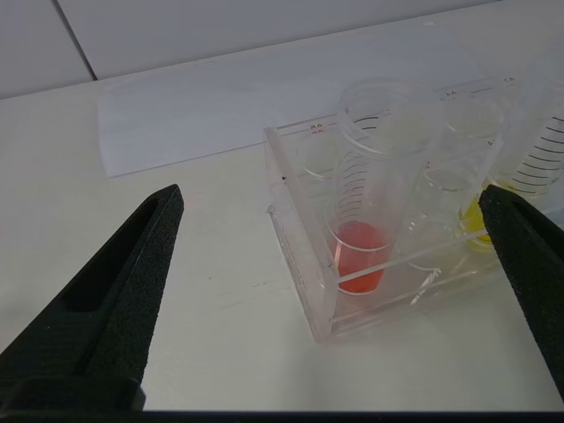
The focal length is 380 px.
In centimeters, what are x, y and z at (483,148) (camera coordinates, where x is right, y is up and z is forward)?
(9.5, 3.0, 17.4)

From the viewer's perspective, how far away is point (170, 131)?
27.7cm

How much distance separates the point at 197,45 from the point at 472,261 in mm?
273

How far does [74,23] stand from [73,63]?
0.110 feet

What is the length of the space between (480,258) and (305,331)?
108mm

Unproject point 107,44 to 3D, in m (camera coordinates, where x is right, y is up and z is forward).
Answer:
(-0.138, 0.132, 0.303)

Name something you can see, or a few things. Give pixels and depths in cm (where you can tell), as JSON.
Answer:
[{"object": "white paper sheet", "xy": [192, 118], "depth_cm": 28.4}, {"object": "clear rack", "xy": [304, 253]}]

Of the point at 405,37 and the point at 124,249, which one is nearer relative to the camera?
the point at 124,249

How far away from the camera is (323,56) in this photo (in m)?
0.32

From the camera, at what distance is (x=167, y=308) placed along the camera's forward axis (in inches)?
8.17

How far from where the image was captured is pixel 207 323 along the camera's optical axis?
0.20 m

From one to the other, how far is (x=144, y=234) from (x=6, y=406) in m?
0.04

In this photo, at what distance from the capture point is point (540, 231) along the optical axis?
92 millimetres

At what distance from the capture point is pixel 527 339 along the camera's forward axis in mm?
190

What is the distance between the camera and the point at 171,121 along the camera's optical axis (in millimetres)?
282

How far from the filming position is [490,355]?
0.19 m

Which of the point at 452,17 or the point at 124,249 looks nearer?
the point at 124,249
